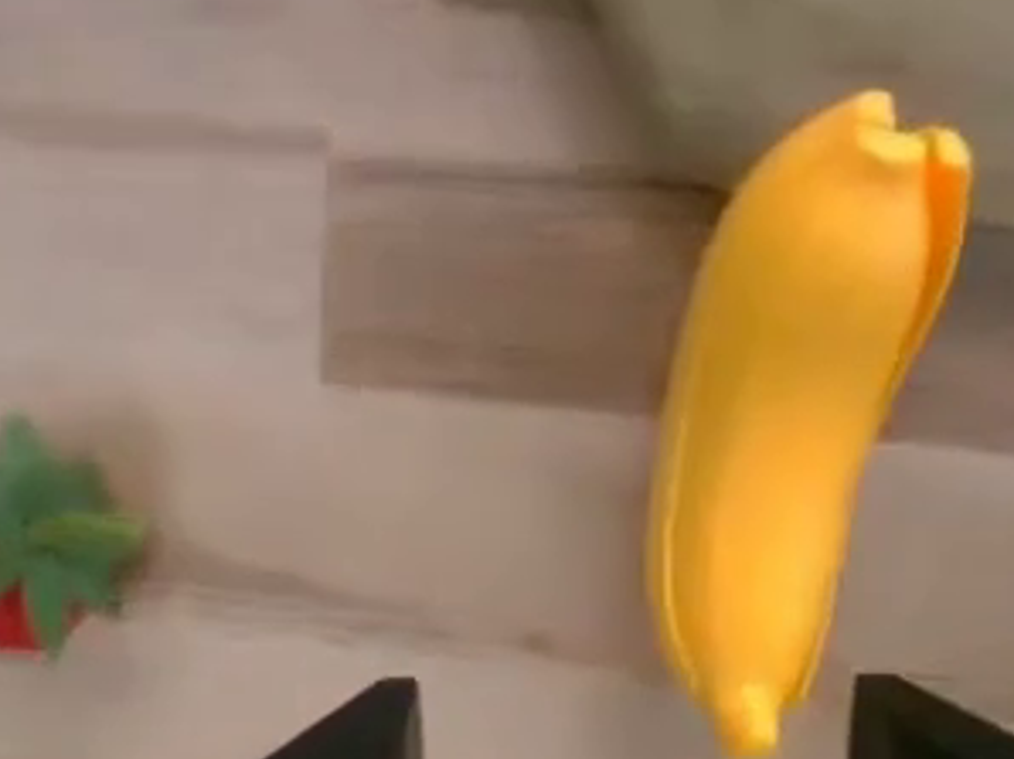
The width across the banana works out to 1.3 inches.
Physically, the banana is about 3.5 inches in length.
